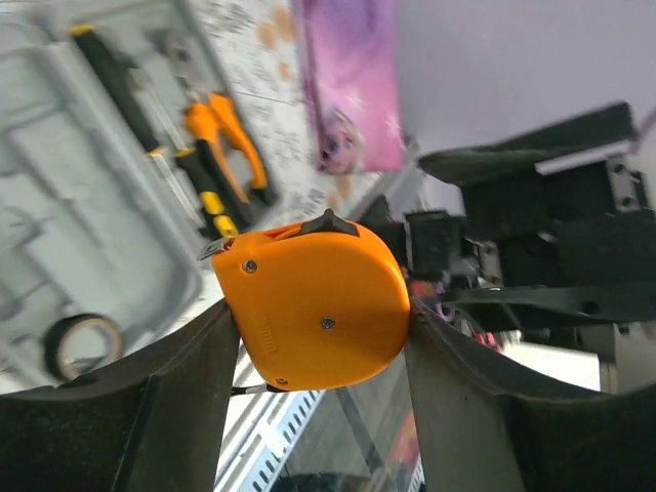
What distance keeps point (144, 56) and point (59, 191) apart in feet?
0.398

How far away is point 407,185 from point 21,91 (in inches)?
23.10

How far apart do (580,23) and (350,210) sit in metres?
0.422

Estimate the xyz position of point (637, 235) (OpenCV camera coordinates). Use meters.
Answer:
(0.160, -0.008, 0.205)

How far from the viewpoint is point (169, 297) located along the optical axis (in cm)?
30.1

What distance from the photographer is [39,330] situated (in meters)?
0.224

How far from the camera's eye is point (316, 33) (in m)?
0.468

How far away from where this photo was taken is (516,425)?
53 millimetres

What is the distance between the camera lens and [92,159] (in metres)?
0.257

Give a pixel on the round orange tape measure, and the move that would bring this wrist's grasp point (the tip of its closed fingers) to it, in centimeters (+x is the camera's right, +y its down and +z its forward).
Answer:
[318, 309], offset (0.0, 0.0, -2.0)

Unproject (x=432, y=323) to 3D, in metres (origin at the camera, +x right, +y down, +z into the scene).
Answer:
(0.028, 0.020, 0.109)

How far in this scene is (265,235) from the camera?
130 mm

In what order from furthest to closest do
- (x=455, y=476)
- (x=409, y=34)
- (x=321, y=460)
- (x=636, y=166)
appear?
(x=409, y=34), (x=321, y=460), (x=636, y=166), (x=455, y=476)

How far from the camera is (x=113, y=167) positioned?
0.267 metres

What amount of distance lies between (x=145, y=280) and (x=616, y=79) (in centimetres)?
68.6

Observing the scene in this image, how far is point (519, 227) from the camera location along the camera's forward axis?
9.55 inches

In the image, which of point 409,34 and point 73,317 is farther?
point 409,34

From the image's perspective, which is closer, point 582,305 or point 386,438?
point 582,305

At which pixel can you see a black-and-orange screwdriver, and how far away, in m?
[113, 82], 0.252 m
